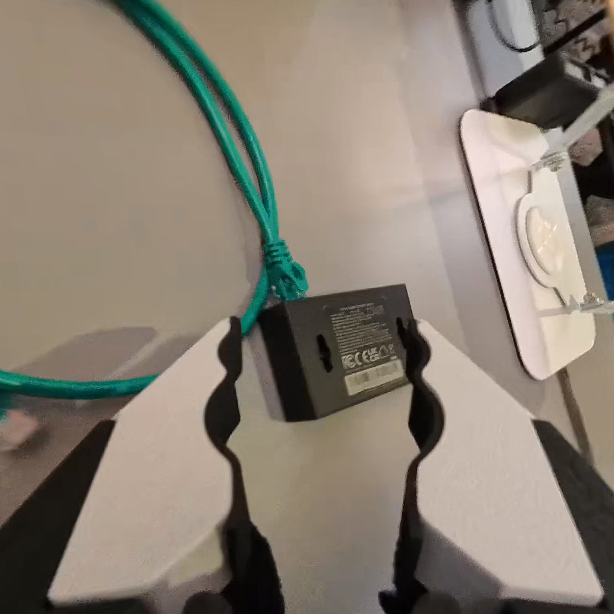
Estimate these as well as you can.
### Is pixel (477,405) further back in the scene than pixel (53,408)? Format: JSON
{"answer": false}

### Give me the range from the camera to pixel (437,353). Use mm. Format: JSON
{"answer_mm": 112}

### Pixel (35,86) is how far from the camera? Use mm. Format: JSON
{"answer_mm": 178}

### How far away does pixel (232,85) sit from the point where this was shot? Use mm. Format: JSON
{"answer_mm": 234}

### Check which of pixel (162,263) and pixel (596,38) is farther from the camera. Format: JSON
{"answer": "pixel (596,38)"}

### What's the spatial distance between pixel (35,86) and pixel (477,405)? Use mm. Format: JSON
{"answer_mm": 186}

